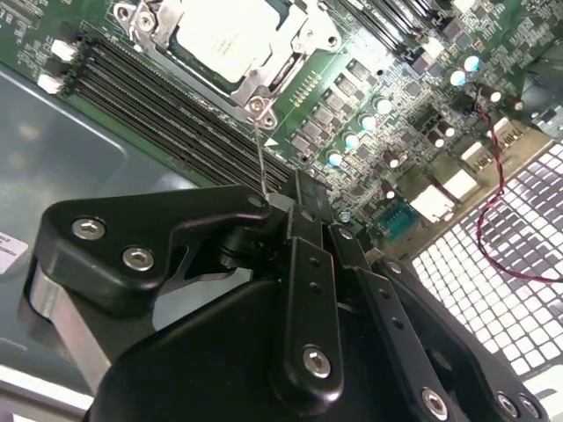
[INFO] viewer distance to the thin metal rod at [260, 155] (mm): 218
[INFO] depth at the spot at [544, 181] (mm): 171
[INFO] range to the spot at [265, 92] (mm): 196
